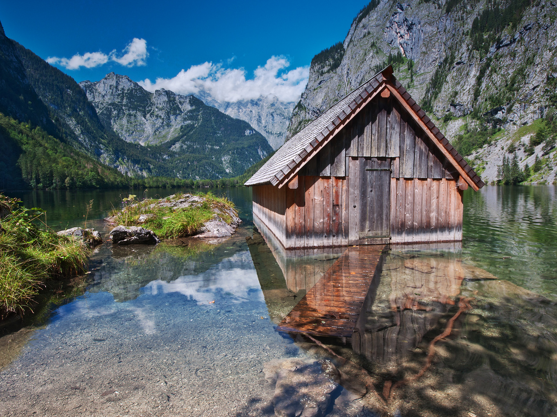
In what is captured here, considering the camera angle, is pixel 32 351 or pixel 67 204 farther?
pixel 67 204

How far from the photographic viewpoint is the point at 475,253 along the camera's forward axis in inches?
411

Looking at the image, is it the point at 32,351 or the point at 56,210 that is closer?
the point at 32,351

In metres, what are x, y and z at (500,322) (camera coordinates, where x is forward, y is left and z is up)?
(5.20, -3.86, -1.98)

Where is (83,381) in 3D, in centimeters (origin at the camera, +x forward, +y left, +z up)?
(411, 242, -216)

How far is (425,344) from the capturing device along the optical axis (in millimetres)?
4493

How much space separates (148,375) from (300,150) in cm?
726

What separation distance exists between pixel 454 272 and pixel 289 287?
15.0 feet

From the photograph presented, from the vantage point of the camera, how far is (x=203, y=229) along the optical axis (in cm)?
1668

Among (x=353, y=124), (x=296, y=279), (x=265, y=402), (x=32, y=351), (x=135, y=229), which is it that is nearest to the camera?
(x=265, y=402)

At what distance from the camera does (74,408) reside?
11.8ft

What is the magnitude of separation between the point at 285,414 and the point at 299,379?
2.07 ft

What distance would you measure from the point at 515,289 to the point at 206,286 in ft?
24.5

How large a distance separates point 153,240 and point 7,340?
9.27m

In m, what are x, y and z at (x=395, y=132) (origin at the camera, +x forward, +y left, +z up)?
(10.29, -4.06, 2.62)

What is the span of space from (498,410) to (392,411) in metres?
1.09

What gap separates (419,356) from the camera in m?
4.19

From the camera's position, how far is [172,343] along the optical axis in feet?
16.6

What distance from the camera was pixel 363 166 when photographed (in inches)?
408

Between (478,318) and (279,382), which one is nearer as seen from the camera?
(279,382)

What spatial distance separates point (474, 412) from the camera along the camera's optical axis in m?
3.10

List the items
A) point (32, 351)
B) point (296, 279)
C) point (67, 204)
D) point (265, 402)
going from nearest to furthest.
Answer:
1. point (265, 402)
2. point (32, 351)
3. point (296, 279)
4. point (67, 204)

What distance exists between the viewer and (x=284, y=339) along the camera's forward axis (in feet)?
16.3
